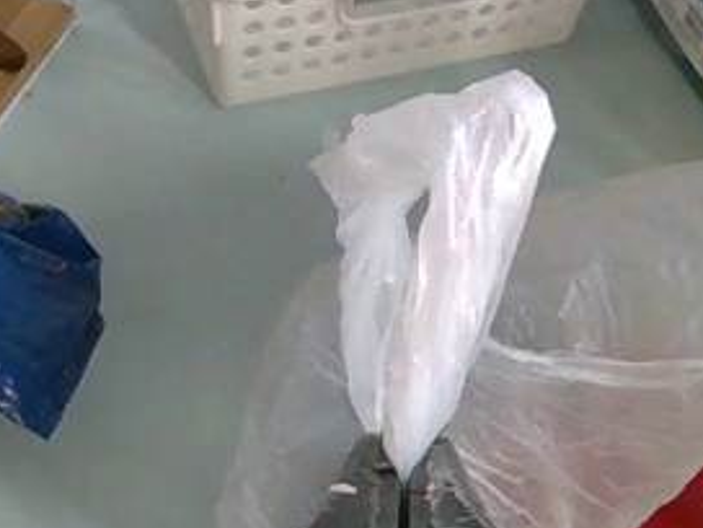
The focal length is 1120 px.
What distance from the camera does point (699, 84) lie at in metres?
0.582

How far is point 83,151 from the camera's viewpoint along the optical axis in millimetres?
522

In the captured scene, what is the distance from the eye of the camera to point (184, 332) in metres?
0.473

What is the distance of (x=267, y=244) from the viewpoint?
502 mm

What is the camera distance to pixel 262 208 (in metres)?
0.513

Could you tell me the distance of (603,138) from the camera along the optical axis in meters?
0.556

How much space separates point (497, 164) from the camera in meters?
0.138

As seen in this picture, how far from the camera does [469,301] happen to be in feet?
0.444

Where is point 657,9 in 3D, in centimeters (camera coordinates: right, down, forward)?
(15.9, -13.1, 57.1)

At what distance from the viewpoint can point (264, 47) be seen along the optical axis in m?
0.508

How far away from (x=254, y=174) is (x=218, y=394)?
0.116 m

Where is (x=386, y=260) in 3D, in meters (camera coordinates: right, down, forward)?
(0.005, 0.000, 0.136)

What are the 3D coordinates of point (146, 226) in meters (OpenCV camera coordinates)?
(-0.090, -0.016, 0.502)
